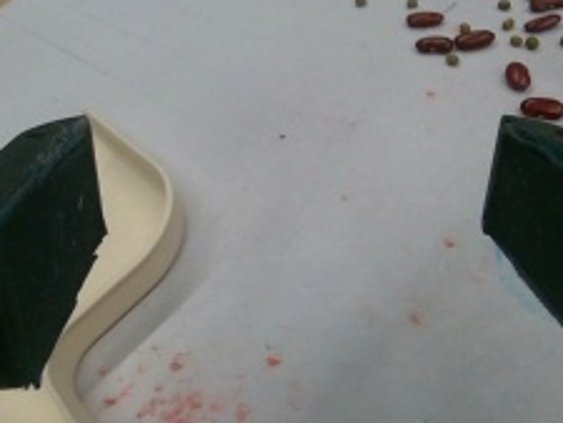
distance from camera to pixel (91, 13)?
About 336 millimetres
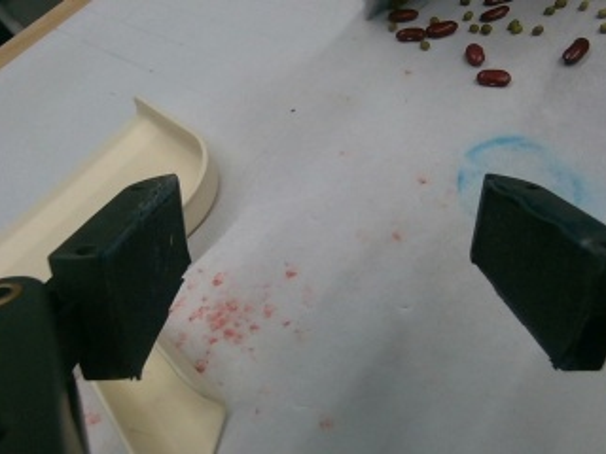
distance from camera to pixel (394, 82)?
About 214 millimetres
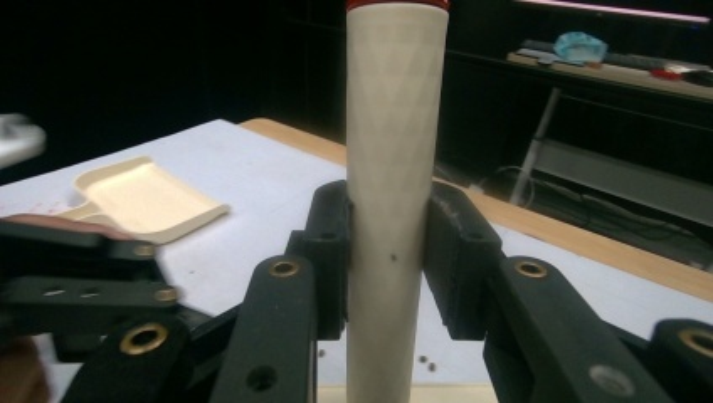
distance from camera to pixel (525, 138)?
About 1623 millimetres
